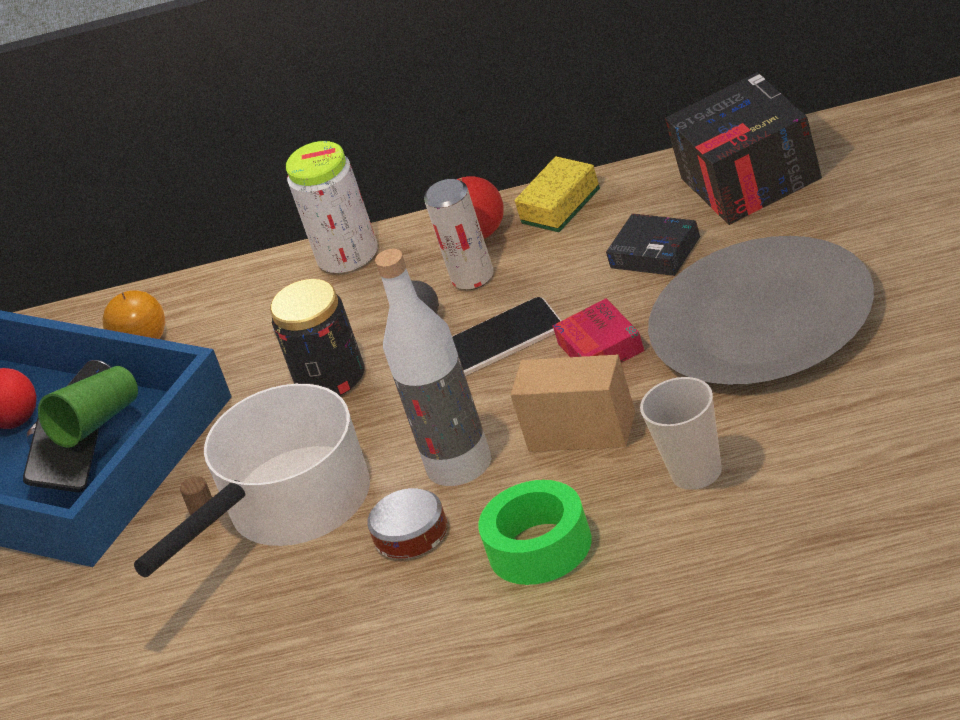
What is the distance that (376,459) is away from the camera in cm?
414.7

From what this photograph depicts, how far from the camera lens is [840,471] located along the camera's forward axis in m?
3.93

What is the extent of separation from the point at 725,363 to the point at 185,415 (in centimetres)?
63.5

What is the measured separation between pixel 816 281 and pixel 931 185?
20.7cm

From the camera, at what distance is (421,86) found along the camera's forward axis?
4.70m

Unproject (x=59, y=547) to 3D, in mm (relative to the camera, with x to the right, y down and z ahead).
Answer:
(-478, 213, 4135)

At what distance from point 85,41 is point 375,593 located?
1004mm

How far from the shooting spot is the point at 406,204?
4809 millimetres

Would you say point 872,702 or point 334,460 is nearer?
point 872,702

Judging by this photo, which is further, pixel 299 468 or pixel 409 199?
pixel 409 199

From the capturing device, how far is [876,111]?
4.42 metres

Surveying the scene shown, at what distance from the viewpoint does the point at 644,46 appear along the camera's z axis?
15.360 ft

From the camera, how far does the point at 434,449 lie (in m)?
4.04

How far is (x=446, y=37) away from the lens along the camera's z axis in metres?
4.65

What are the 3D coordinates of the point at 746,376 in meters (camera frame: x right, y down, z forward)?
(0.298, 0.018, 4.069)

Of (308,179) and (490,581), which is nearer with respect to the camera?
(490,581)

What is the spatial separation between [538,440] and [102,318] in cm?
63.6
